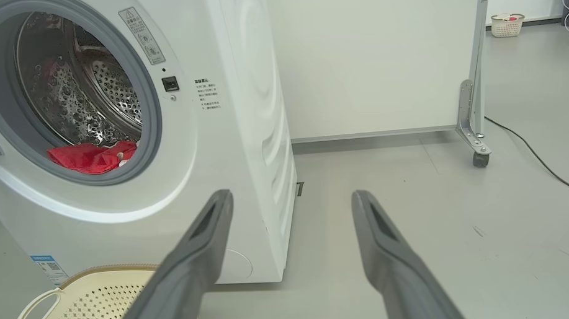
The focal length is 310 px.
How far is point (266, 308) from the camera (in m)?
0.592
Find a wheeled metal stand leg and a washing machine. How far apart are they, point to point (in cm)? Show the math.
Wheeled metal stand leg: at (466, 87), depth: about 90.7 cm
Washing machine: at (61, 48), depth: about 63.6 cm
Offset in the image plane: about 103.3 cm
Depth offset = 90.7 - 63.6 = 27.1 cm
Distance = sqrt(offset in the image plane^2 + depth offset^2) = sqrt(103.3^2 + 27.1^2) = 106.8 cm
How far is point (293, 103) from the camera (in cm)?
100.0
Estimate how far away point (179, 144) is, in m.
0.481
